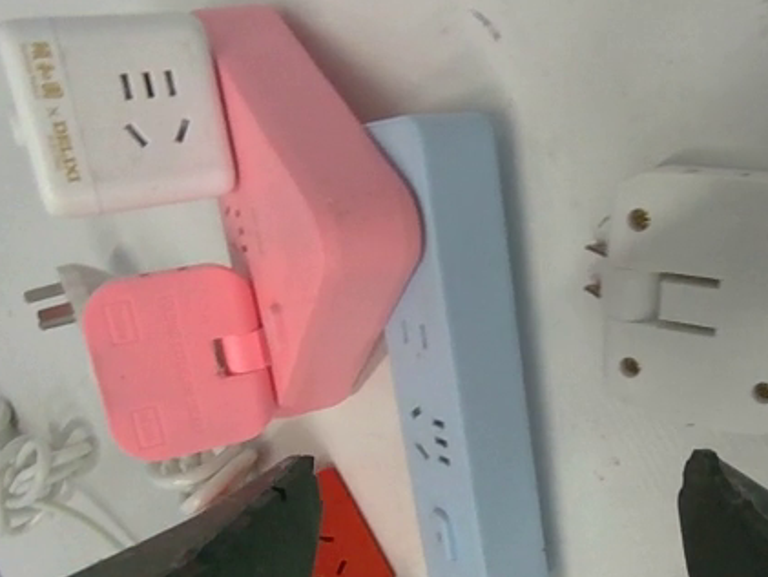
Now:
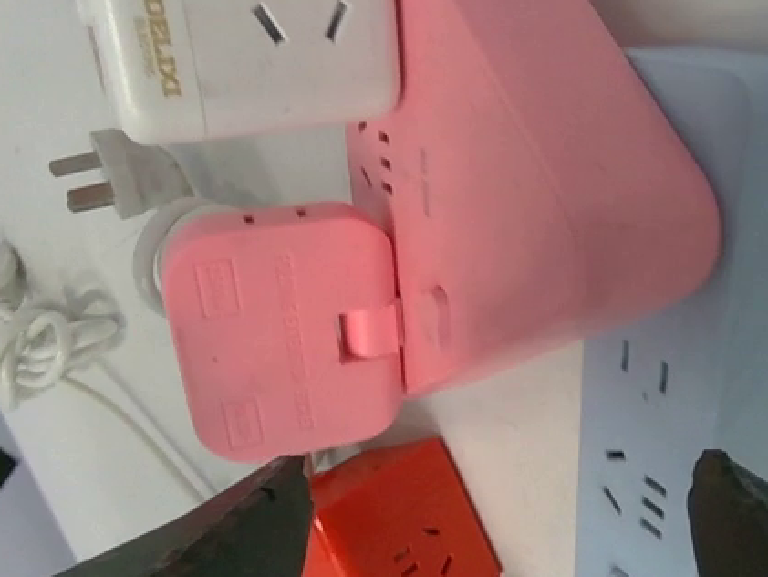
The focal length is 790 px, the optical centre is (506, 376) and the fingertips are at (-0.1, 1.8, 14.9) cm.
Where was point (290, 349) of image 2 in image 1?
[180, 367]
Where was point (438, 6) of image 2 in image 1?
[244, 112]
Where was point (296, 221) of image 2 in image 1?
[176, 273]
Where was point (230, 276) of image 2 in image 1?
[130, 313]
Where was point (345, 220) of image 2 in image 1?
[213, 269]
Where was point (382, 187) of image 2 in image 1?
[242, 249]
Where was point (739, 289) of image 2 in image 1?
[445, 257]
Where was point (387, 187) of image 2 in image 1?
[244, 247]
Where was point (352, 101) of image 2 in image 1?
[201, 180]
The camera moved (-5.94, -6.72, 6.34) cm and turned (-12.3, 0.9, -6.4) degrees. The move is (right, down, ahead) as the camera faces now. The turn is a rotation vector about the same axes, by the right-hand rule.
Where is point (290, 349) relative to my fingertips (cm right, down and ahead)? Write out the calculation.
Match in image 1: (180, 367)
Lens distortion: small
Without the rotation = (180, 367) rotated by (12.3, -0.9, 6.4) degrees = (168, 155)
Shift in y = 155 - 349 = -194 px
Pixels from centre = 155 - 376 = -221 px
Depth = (focal length * move down - pixels from centre * move ahead) / shift = (790 * (-6.72) - (-221) * 6.34) / (-194) = (-5308.8 - (-1401.14)) / (-194) = -3907.66 / (-194) = 20.1 cm
Right of the camera = (x - centre x) * depth / focal length = (290 - 506) * 20.1 / 790 = -5.5 cm
Down from the camera = (y - centre y) * depth / focal length = (349 - 376) * 20.1 / 790 = -0.7 cm
Offset = (right, down, depth) - fingertips = (-5.5, -0.7, 20.1) - (-0.1, 1.8, 14.9) = (-5.4, -2.5, 5.2) cm
Between the fingers? no
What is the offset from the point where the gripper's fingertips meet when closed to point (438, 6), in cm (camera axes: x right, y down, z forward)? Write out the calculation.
Match in image 1: (244, 112)
Lens distortion: small
Without the rotation = (244, 112) rotated by (12.3, -0.9, 6.4) degrees = (246, -129)
Shift in x = 246 - 438 = -192 px
Pixels from centre = 246 - 506 = -260 px
Depth = (focal length * move right - pixels from centre * move ahead) / shift = (790 * (-5.94) - (-260) * 6.34) / (-192) = (-4692.6 - (-1648.4)) / (-192) = -3044.2 / (-192) = 15.9 cm
Right of the camera = (x - centre x) * depth / focal length = (438 - 506) * 15.9 / 790 = -1.4 cm
Down from the camera = (y - centre y) * depth / focal length = (6 - 376) * 15.9 / 790 = -7.4 cm
Offset = (right, down, depth) - fingertips = (-1.4, -7.4, 15.9) - (-0.1, 1.8, 14.9) = (-1.3, -9.2, 1.0) cm
Between the fingers? no
